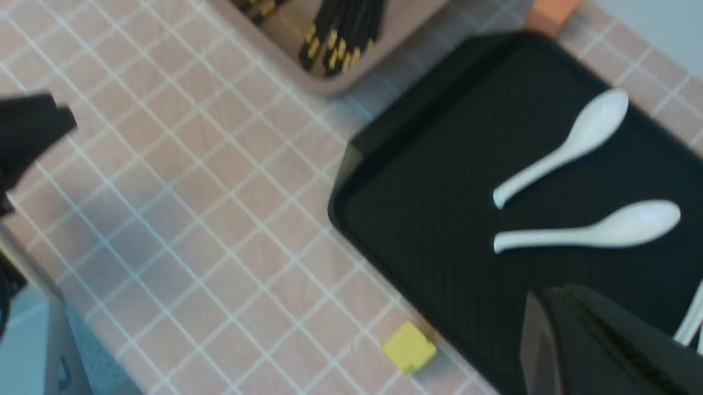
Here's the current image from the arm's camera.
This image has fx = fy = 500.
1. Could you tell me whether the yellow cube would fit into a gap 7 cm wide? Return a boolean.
true
